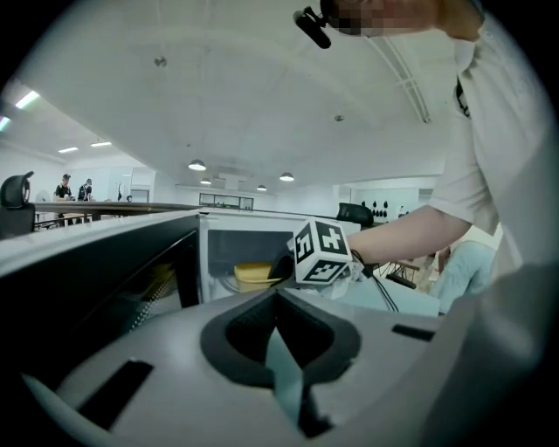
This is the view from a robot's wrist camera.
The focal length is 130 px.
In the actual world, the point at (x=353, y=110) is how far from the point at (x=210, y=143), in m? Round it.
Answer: Around 3.99 meters, point to point.
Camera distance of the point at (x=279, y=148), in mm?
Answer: 4066 millimeters.
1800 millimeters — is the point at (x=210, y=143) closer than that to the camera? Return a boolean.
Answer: false
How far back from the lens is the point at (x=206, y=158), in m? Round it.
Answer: The camera is 4.22 meters from the point at (x=206, y=158).
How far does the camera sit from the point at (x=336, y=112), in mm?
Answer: The camera is 2341 millimeters from the point at (x=336, y=112).
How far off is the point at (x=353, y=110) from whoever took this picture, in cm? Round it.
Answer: 215 centimeters from the camera.
